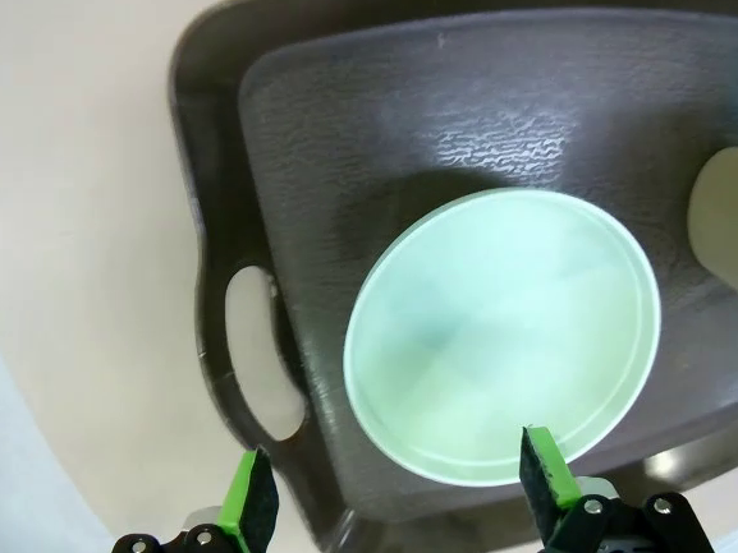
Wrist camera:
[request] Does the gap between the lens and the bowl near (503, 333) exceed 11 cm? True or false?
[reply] true
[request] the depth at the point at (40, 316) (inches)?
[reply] Roughly 7.4 in from the viewpoint.
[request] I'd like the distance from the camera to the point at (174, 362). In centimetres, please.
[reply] Close to 20.2 cm.
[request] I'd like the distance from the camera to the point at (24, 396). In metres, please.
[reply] 0.203 m, roughly.
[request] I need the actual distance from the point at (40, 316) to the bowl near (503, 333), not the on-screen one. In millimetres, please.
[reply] roughly 220 mm
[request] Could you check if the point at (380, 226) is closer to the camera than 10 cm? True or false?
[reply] false
